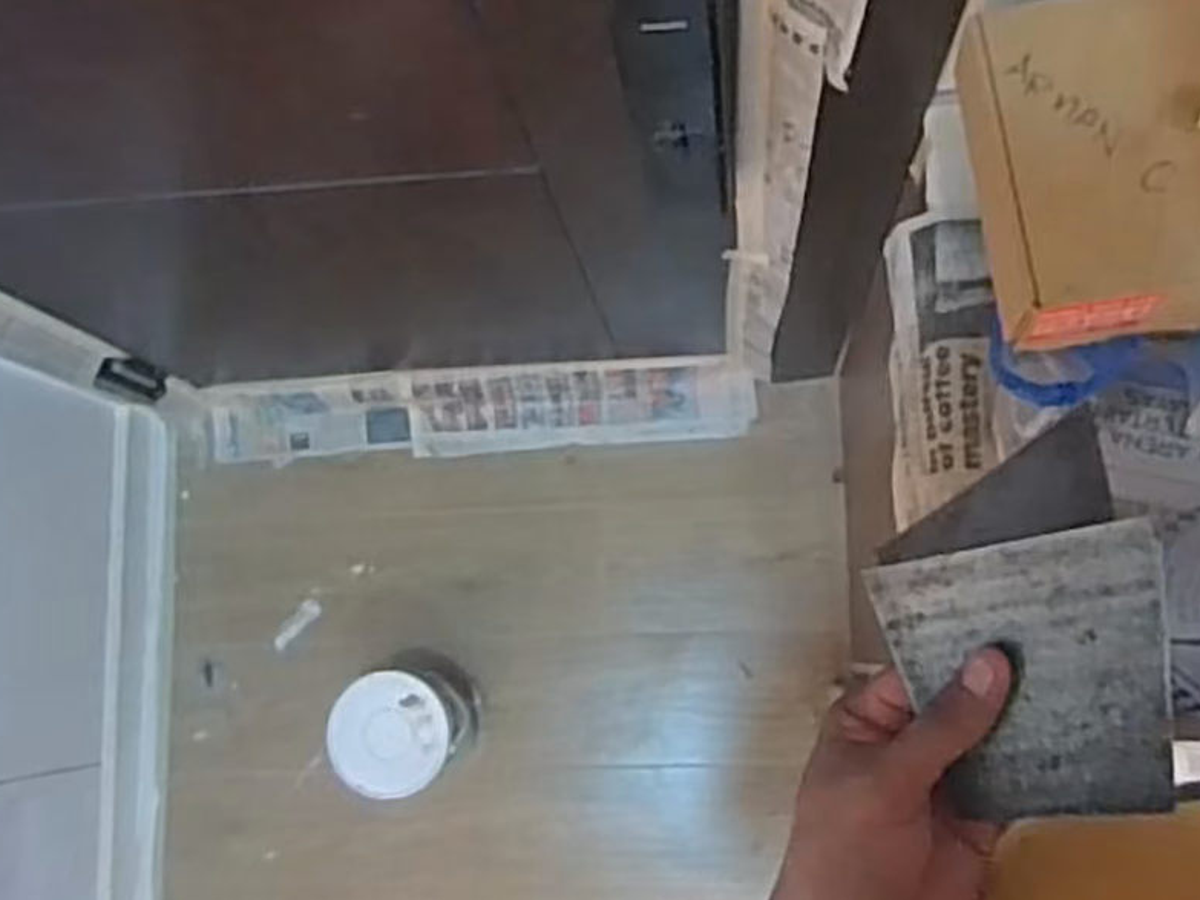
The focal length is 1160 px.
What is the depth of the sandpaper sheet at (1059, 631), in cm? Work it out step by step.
Edge pixels: (1080, 406), (1080, 815)
Actual size ≈ 15.5 cm
Size in the image = 815 - 406 = 409 px
Distance = focal length * actual size / size in the image = 1160 * 15.5 / 409 = 44.0 cm
